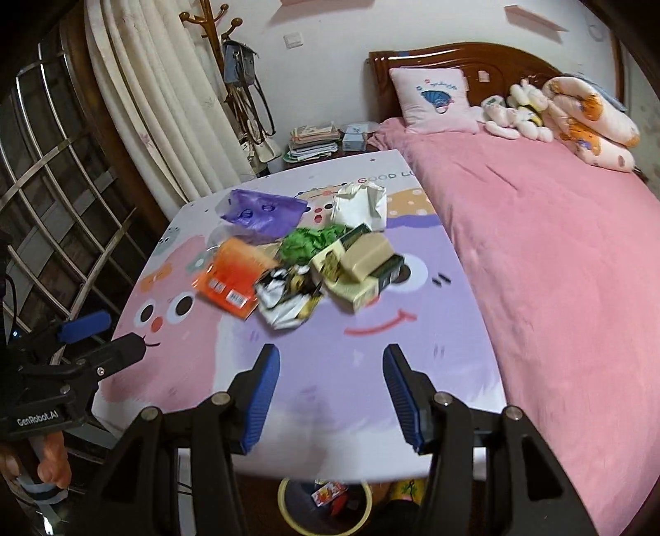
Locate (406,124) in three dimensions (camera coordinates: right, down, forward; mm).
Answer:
(347, -734, 959)

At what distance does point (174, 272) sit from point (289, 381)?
360mm

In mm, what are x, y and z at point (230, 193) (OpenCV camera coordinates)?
(-165, -148, 375)

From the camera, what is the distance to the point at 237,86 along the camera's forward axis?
2.448 ft

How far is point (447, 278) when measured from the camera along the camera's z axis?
0.294 meters

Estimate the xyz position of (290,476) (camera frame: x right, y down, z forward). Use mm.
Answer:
(-40, 189, 193)

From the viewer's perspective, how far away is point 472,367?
21.9cm

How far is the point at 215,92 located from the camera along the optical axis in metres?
0.778

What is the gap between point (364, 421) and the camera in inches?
8.49

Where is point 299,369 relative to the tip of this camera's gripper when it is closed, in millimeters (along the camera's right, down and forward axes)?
(-35, 58, 138)

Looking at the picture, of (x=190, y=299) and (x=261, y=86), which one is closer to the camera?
(x=190, y=299)

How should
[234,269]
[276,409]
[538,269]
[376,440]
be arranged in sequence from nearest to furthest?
[376,440], [276,409], [234,269], [538,269]

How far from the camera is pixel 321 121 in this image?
3.900 feet

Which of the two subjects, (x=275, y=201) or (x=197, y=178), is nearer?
(x=275, y=201)

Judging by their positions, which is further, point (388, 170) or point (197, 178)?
point (197, 178)

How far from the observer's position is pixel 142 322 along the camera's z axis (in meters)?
0.384

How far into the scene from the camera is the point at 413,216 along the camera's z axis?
382 millimetres

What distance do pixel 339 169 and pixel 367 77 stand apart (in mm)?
961

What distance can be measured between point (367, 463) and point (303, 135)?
121.7 centimetres

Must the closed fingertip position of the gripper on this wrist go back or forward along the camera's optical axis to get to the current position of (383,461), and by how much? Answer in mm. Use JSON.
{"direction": "forward", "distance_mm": 57}

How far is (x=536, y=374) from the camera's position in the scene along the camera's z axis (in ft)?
0.976

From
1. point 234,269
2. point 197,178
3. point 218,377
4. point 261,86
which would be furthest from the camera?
point 261,86

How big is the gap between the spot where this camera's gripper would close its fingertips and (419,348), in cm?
15.5

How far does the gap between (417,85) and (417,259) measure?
104.3cm

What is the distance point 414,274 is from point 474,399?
170mm

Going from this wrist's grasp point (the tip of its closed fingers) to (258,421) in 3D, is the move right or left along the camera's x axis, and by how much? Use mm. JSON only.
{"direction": "left", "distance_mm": 27}

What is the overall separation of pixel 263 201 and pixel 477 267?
1.449 ft
